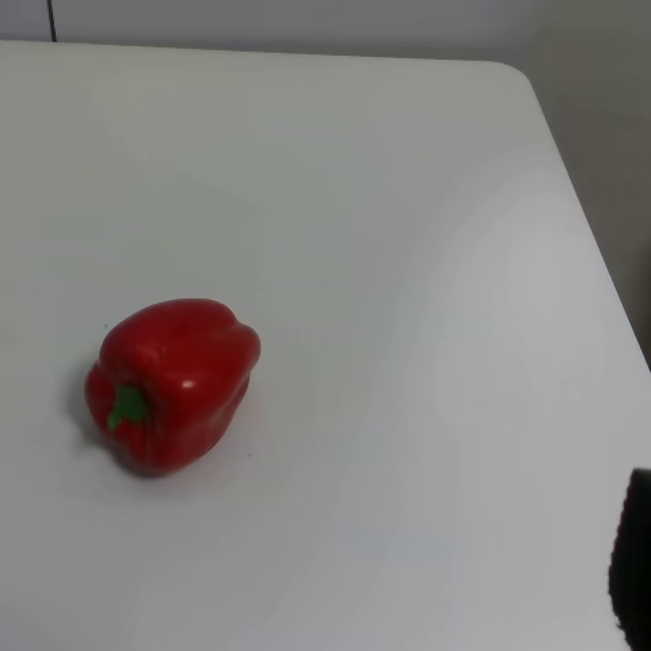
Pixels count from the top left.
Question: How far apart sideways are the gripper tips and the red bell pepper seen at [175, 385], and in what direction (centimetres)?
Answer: Left 4.2 centimetres

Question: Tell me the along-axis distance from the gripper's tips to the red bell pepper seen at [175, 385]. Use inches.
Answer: About 9.1 inches

